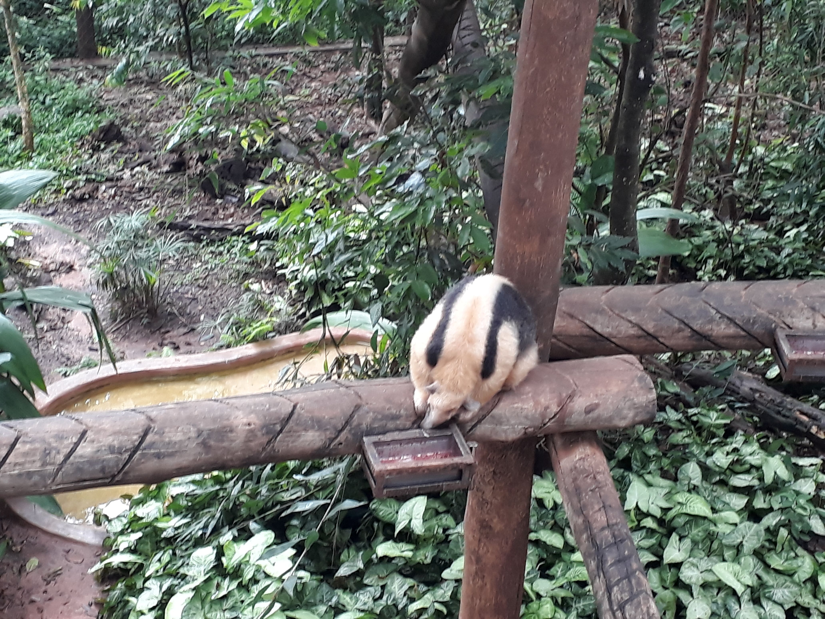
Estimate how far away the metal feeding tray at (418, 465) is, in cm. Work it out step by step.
Edges: (364, 469), (472, 454)
True span ≈ 30.4 cm
Span in pixels = √((472 − 364)² + (469 − 454)²) = 109 px
Focal length ≈ 700 px
Distance = focal length × true span / span in pixels = 700 × 30.4 / 109 = 195.2 cm
